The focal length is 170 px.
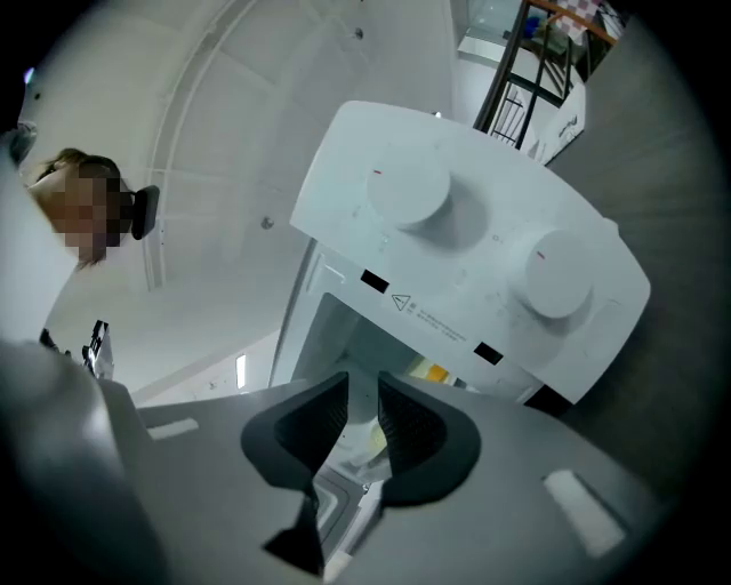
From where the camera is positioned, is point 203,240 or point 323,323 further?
point 203,240

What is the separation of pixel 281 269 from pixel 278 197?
130.7 centimetres

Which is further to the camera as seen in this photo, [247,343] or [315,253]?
[247,343]

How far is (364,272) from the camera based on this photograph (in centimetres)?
13.4

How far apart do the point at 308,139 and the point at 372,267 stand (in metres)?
3.543

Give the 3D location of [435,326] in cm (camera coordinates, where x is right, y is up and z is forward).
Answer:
(5.4, -2.6, 11.7)

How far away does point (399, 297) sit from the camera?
0.125 metres

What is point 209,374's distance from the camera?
2458mm

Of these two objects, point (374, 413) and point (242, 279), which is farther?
point (242, 279)

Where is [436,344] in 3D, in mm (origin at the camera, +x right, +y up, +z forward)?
(57, -41, 120)

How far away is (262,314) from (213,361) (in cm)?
87.8

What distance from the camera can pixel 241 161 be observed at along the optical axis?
1764mm

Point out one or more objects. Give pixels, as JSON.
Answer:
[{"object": "two-knob control panel", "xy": [480, 241]}]

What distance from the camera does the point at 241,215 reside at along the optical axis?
2241 millimetres

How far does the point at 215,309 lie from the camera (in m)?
1.792

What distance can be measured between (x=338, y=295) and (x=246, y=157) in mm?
2916

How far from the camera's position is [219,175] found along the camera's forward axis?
64.21 inches

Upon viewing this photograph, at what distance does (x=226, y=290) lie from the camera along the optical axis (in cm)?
208.3
